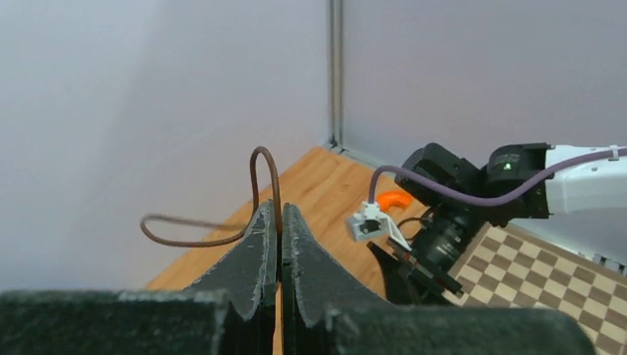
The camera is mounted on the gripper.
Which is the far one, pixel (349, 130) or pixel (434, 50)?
Pixel (349, 130).
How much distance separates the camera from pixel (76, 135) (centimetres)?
59.8 centimeters.
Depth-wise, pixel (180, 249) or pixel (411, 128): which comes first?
Pixel (180, 249).
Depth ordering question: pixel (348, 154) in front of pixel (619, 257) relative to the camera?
No.
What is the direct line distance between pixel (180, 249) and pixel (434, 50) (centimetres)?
66.3 centimeters.
